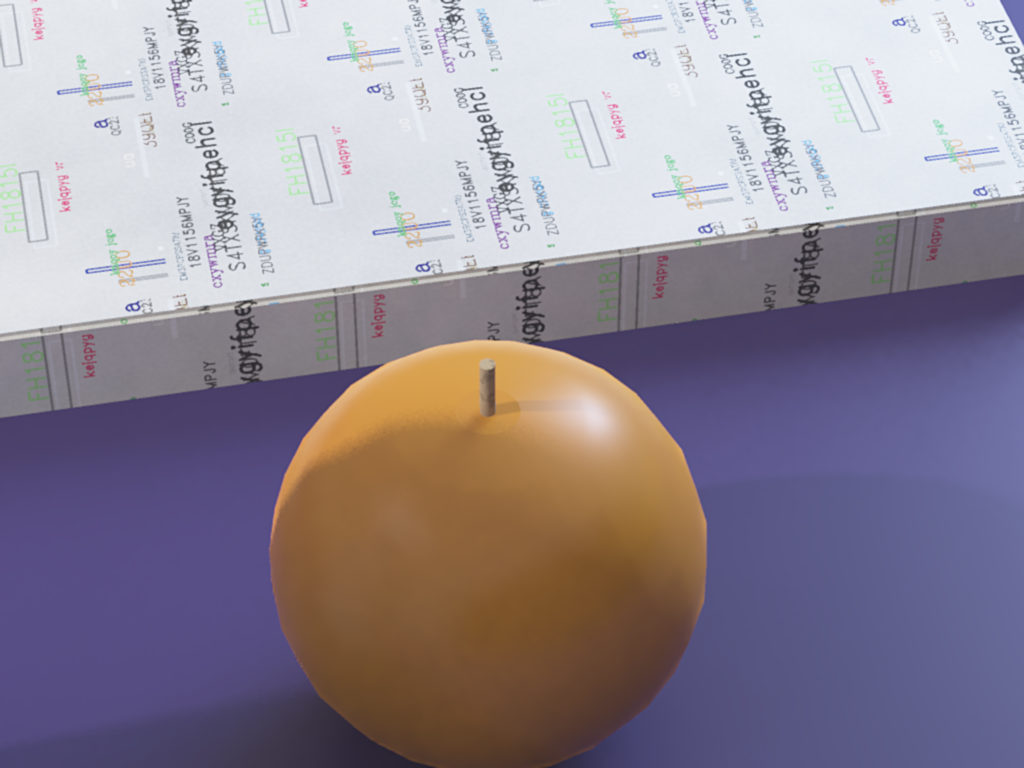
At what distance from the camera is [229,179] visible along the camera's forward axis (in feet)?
1.961

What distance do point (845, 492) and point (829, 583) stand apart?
0.89 inches

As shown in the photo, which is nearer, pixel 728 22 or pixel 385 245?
pixel 385 245

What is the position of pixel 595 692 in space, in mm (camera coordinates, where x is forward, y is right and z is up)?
(486, 13, -48)

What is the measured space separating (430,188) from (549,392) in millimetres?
113

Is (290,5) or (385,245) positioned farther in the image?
(290,5)

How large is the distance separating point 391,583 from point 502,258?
0.387ft

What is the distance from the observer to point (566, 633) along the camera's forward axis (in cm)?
47.8

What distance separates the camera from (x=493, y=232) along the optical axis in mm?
587

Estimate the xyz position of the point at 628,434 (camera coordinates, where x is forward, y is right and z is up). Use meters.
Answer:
(0.492, 0.018, -0.008)

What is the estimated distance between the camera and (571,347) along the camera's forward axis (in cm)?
59.3

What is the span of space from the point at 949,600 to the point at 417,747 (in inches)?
4.22

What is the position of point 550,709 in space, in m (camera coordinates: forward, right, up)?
(0.484, 0.006, -0.050)

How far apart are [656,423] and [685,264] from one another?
3.59 inches

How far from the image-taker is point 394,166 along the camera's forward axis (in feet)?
1.970

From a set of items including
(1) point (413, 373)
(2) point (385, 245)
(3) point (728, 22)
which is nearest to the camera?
(1) point (413, 373)

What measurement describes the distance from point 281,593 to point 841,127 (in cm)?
17.2

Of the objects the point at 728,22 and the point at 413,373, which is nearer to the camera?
the point at 413,373

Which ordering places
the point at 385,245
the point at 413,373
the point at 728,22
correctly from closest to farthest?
the point at 413,373, the point at 385,245, the point at 728,22

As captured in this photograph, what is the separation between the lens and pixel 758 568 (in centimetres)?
55.2

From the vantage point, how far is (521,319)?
1.933 ft

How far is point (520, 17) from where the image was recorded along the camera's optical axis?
634 mm

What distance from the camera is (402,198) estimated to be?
594mm
